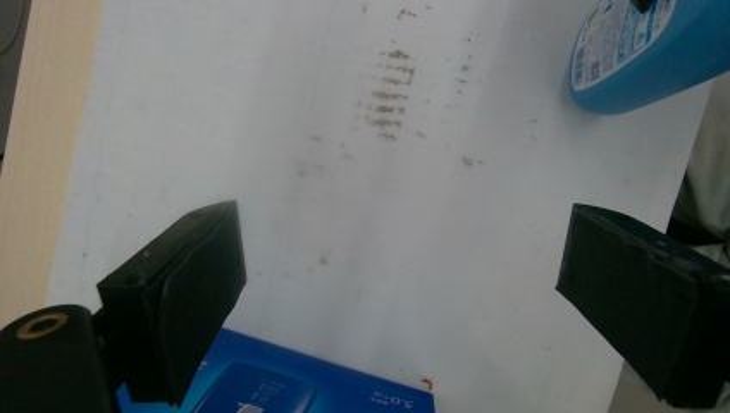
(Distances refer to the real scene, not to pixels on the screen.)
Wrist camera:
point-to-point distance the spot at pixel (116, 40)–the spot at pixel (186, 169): 13.1 cm.
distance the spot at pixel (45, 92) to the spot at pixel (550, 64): 45.2 cm.
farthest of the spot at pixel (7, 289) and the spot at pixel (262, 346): The spot at pixel (7, 289).
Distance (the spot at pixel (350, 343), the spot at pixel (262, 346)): 7.4 cm.
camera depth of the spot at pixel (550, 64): 29.3 cm.
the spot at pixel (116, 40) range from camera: 32.7 cm.
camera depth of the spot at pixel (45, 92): 35.1 cm.
